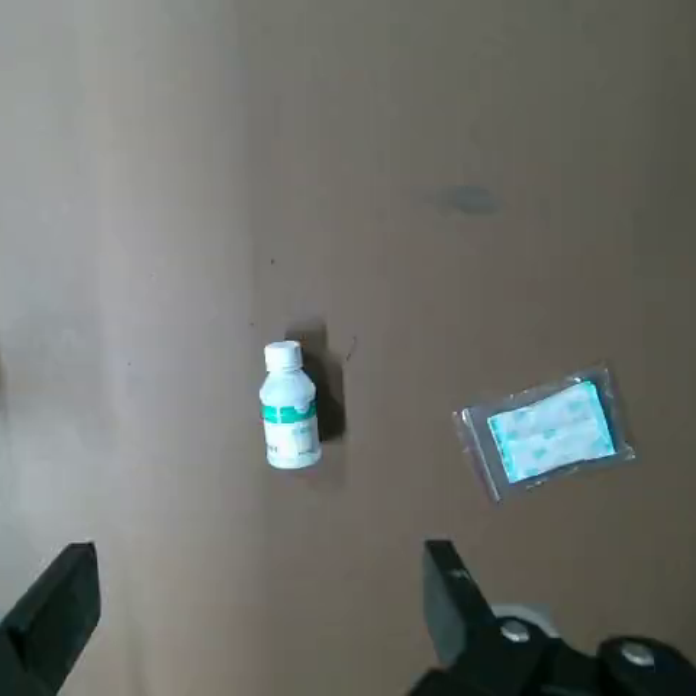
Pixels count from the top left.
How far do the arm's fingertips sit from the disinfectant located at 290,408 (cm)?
Close to 28.8 centimetres.
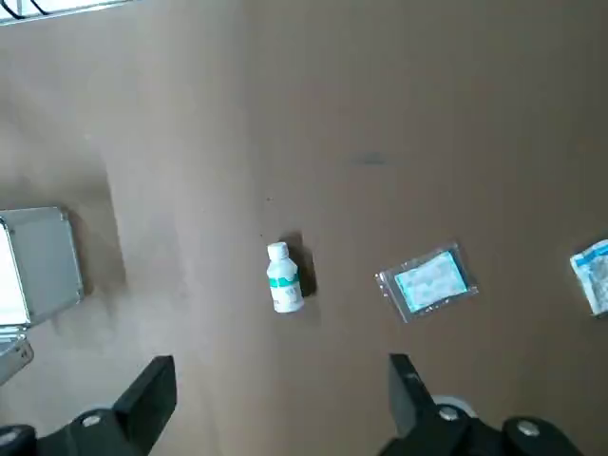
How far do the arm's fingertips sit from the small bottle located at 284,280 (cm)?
Close to 37.6 centimetres.
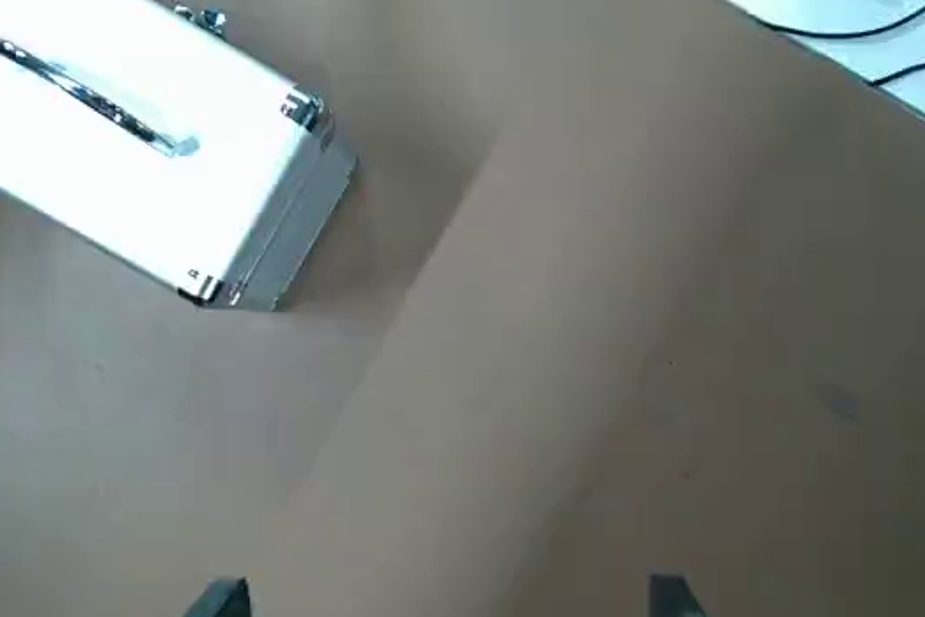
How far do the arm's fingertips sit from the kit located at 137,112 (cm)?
Close to 40.5 centimetres.
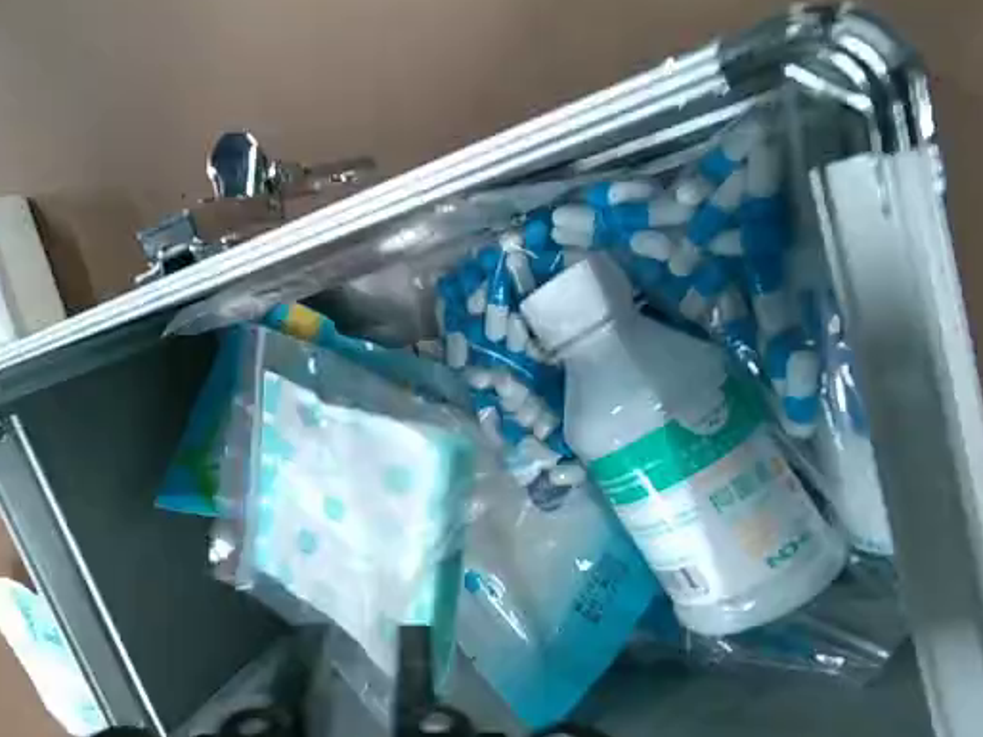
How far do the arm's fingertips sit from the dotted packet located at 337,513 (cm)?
Close to 4.9 centimetres.
